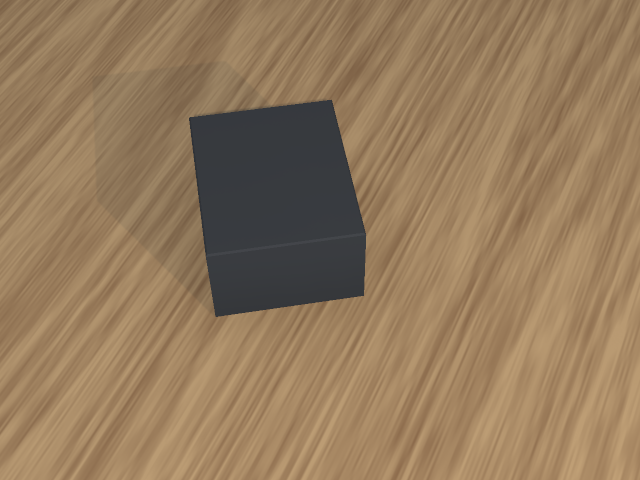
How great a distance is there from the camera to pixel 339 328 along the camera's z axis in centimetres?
45.8

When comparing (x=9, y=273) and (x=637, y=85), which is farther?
(x=637, y=85)

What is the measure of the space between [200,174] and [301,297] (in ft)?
0.24

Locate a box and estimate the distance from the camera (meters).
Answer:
(277, 208), 0.443 meters

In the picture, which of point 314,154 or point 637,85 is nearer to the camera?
point 314,154

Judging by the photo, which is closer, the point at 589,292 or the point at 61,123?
the point at 589,292

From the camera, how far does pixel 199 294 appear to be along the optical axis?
0.47m

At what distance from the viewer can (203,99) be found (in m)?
0.56

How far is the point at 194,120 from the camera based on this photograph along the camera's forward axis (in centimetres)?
47.9

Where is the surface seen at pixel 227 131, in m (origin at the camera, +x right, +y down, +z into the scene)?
(-0.044, -0.051, 0.474)

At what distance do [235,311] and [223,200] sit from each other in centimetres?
5.3

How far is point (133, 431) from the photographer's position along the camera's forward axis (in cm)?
42.6

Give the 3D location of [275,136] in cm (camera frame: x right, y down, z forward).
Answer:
(-2.1, -4.8, 47.1)

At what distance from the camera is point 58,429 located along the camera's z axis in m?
0.43

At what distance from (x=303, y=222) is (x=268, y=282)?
0.03 metres

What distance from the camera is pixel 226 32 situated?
23.26 inches

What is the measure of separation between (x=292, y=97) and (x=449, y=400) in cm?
20.4

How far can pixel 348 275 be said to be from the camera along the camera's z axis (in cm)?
45.4
